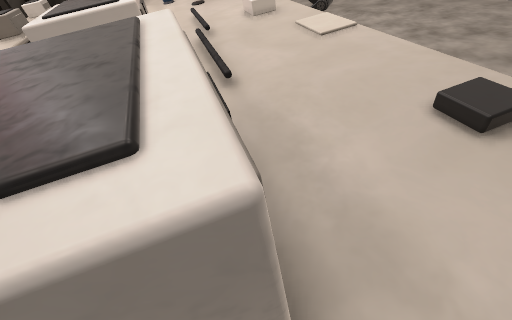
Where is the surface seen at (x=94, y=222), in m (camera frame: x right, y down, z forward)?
(-0.093, 0.036, 0.145)

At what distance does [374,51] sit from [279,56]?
376 millimetres

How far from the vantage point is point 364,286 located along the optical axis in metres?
0.39

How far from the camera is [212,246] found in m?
0.16

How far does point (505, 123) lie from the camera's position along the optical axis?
0.58 m

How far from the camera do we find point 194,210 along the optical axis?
0.14 metres

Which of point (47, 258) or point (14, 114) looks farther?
point (14, 114)

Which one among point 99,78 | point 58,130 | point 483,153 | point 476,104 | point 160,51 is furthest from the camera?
point 476,104

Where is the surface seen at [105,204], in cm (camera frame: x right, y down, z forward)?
(-9.2, 2.7, 15.4)

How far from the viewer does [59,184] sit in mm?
175

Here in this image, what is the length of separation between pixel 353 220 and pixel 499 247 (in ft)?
0.71

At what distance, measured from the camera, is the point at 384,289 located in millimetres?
382

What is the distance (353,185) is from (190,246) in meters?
0.45

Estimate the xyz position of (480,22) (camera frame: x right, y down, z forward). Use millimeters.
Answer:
(2542, -1557, 2858)

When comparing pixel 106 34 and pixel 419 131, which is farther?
pixel 419 131

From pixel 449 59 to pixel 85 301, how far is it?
3.637ft

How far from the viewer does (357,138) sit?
2.084ft

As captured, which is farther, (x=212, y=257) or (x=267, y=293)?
(x=267, y=293)

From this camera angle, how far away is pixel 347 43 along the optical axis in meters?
1.08

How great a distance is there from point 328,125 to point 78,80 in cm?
56.9

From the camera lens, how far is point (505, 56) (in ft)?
7.39

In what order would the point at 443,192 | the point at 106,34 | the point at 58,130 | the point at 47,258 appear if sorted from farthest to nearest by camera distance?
the point at 443,192 > the point at 106,34 > the point at 58,130 > the point at 47,258

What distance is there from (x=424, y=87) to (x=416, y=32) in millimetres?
2867
